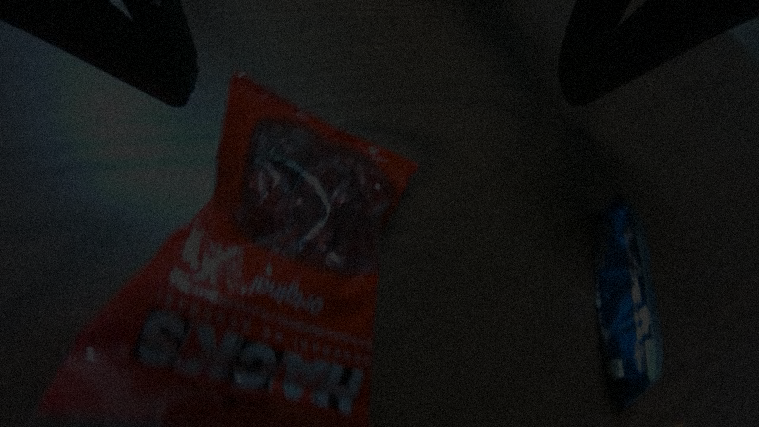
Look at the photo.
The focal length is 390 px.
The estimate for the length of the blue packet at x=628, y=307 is 5 inches.
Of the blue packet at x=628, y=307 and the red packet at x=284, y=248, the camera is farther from the blue packet.
